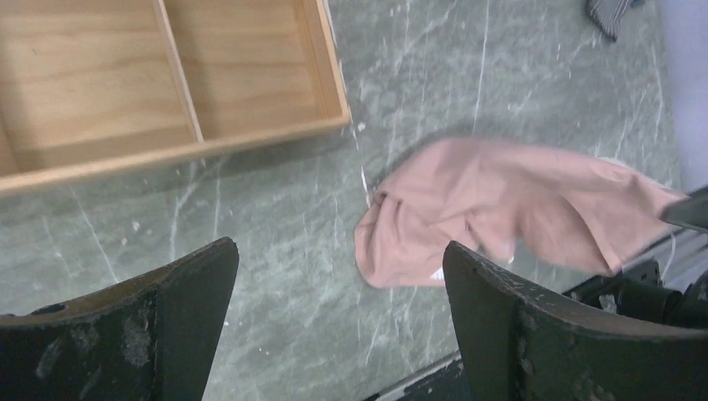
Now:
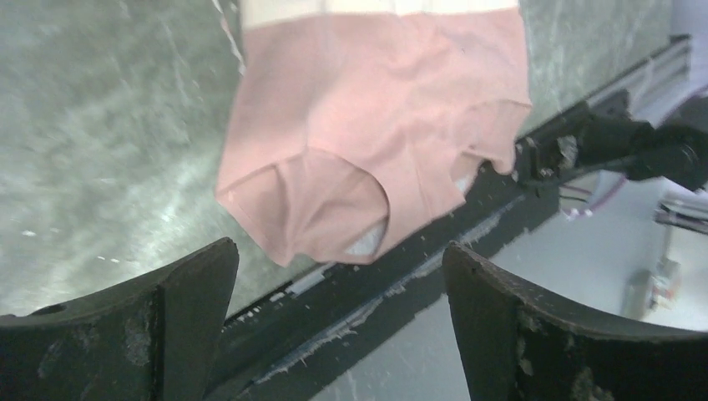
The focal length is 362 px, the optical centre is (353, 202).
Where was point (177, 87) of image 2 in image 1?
[333, 235]
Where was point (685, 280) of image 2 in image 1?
out of view
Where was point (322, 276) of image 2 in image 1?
[403, 393]
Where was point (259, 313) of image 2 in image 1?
out of view
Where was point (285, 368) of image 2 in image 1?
out of view
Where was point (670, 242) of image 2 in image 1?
out of view
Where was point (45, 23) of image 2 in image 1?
[276, 195]
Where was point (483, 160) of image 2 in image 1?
hidden
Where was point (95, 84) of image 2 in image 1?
[290, 230]
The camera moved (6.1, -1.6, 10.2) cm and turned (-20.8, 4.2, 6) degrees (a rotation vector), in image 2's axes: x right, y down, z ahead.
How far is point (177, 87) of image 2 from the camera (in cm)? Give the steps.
Match in image 1: (333, 235)
Lens distortion: small
With the camera's turn undone = (333, 235) rotated by (20.8, -4.2, -6) degrees = (301, 104)
Parallax in x = 301 − 177 = 124 px
Pixels from centre = 301 − 353 = -52 px
Depth = (focal length × move right − pixels from centre × move ahead) / parallax = (362 × 6.1 − (-52) × 10.2) / 124 = (2208.2 − (-530.4)) / 124 = 2738.6 / 124 = 22.1 cm
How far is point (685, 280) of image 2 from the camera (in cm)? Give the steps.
Match in image 1: out of view, so can't triangulate
Depth ≈ 80.0 cm
